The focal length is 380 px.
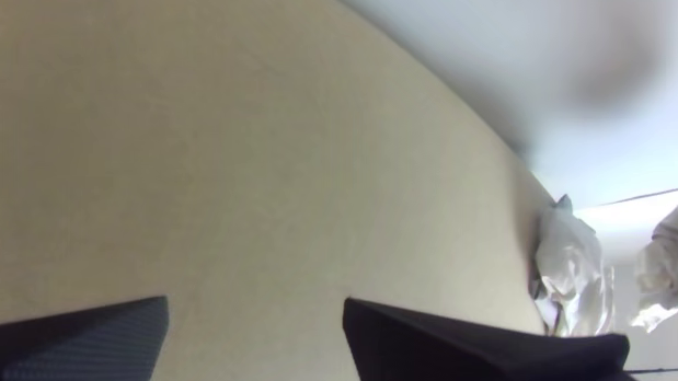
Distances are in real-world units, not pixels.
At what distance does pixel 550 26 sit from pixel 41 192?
0.683m

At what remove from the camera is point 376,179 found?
37.9 cm

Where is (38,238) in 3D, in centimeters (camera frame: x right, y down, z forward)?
(-17.7, 2.7, 17.2)

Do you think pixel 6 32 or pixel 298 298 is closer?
pixel 6 32

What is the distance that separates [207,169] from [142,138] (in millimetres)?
52

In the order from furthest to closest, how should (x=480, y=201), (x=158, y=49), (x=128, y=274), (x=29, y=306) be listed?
(x=480, y=201) → (x=158, y=49) → (x=128, y=274) → (x=29, y=306)

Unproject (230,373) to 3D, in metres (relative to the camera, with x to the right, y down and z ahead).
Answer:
(-0.073, 0.132, 0.240)

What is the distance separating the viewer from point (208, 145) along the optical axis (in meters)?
0.265

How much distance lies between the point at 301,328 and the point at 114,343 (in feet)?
0.781

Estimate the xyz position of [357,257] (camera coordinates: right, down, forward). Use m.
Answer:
(0.018, 0.061, 0.342)

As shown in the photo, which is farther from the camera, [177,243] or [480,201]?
[480,201]

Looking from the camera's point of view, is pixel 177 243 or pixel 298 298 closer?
pixel 177 243

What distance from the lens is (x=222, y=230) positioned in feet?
0.849

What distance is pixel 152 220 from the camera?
22.6 cm

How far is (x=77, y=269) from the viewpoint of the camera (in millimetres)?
186

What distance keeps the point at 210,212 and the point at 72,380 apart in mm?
214

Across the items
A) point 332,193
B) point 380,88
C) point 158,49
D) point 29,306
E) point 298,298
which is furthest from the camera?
point 380,88

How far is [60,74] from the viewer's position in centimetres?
19.7

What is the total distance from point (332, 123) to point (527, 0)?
1.292ft

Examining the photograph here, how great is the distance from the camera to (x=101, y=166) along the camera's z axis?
0.684 ft

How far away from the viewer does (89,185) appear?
201 millimetres

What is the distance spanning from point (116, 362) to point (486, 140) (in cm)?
61.5

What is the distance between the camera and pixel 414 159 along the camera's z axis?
1.417 feet
